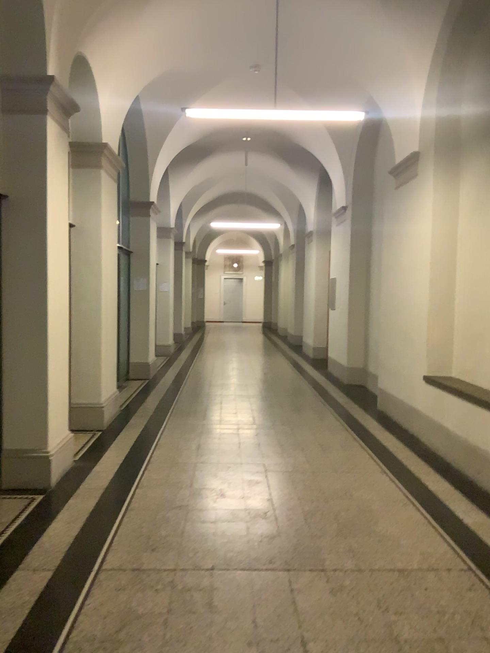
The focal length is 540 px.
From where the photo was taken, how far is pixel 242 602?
102 inches

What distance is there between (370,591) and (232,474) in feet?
5.82

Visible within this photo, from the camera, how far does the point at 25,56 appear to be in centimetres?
395

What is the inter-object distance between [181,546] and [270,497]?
922 millimetres

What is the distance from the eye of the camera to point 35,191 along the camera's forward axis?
4.05 meters

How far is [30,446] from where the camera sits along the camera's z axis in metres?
4.15

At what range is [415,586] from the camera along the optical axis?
2.75m

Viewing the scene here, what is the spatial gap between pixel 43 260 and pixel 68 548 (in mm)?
2089

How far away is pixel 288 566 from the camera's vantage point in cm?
293

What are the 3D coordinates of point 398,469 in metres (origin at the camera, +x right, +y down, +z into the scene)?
(1.28, 1.25, 4.50)

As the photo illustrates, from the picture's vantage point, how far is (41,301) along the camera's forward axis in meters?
4.10

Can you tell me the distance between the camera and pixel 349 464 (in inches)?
182

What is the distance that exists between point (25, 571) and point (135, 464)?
1737 mm

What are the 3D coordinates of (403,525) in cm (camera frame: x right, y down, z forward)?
(102, 132, 347)

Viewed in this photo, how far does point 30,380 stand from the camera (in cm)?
412

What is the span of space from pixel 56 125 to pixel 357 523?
3.58 meters

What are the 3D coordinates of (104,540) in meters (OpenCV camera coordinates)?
(-0.81, 1.29, 3.17)
